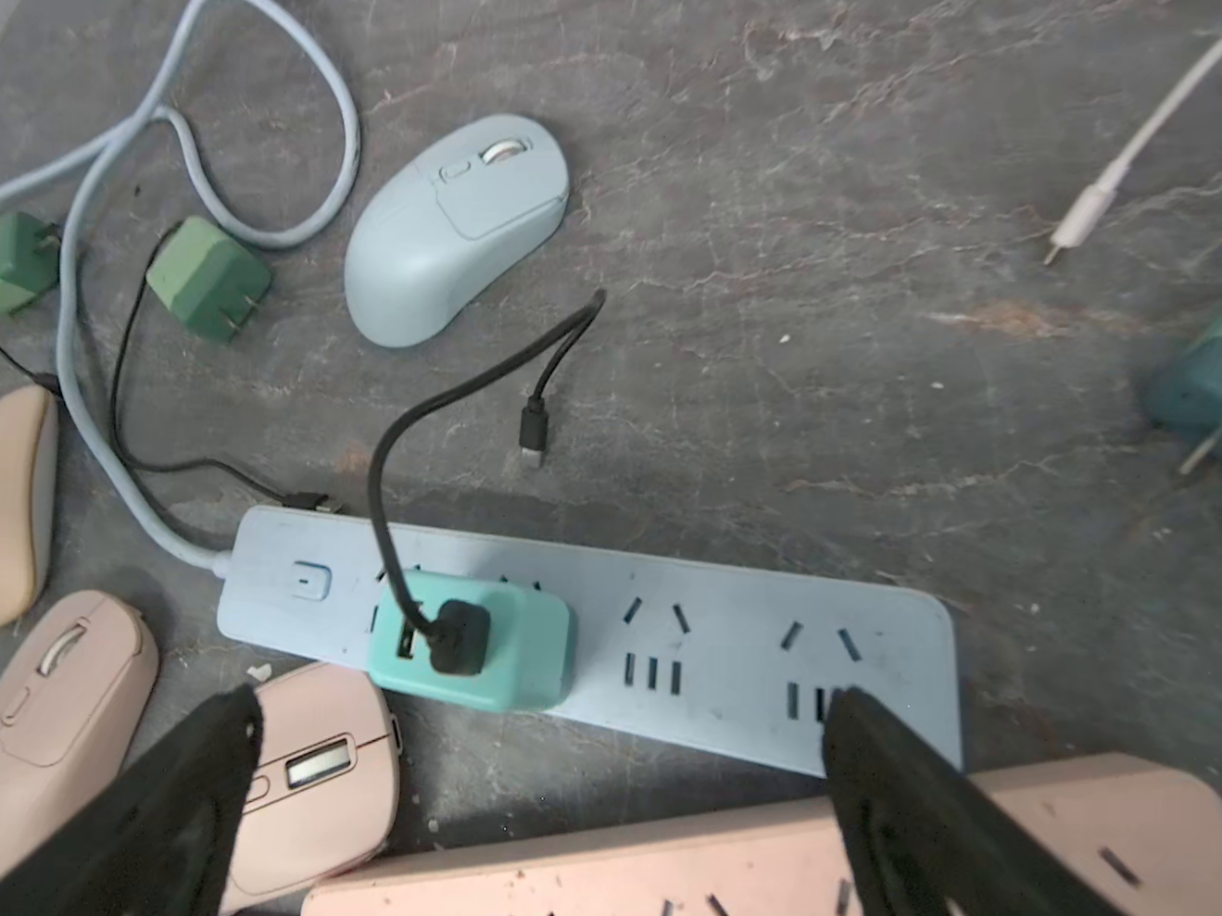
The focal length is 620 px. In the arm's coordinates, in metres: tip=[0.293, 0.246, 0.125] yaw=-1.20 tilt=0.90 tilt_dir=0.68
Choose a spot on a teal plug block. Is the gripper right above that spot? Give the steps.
Teal plug block: at (524, 682)
Spot straight below the gripper: (656, 686)
Gap right in the image ≈ -0.022 m
Gap up in the image ≈ 0.002 m
Image right, in the arm's axes = (cos(yaw), sin(yaw)) = (cos(-1.20), sin(-1.20)) = (0.362, -0.932)
Image up, in the arm's axes = (-sin(yaw), cos(yaw)) = (0.932, 0.362)
Move = gap right * image right + gap up * image up = -0.022 * (0.362, -0.932) + 0.002 * (0.932, 0.362) = (-0.006, 0.021) m
Target = tip + move = (0.293, 0.246) + (-0.006, 0.021) = (0.287, 0.267) m
Distance to move = sqrt((-0.006)^2 + 0.021^2) = 0.022 m
Lined up (within 0.02 m)? 0.022 >= 0.02, so no
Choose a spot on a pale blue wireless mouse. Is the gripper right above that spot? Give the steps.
Pale blue wireless mouse: at (469, 207)
Spot straight below the gripper: (656, 686)
Gap right in the image ≈ -0.061 m
Gap up in the image ≈ 0.153 m
Image right, in the arm's axes = (cos(yaw), sin(yaw)) = (cos(-1.20), sin(-1.20)) = (0.362, -0.932)
Image up, in the arm's axes = (-sin(yaw), cos(yaw)) = (0.932, 0.362)
Move = gap right * image right + gap up * image up = -0.061 * (0.362, -0.932) + 0.153 * (0.932, 0.362) = (0.121, 0.112) m
Target = tip + move = (0.293, 0.246) + (0.121, 0.112) = (0.414, 0.358) m
Distance to move = sqrt(0.121^2 + 0.112^2) = 0.165 m
Lined up (within 0.02 m)? 0.165 >= 0.02, so no
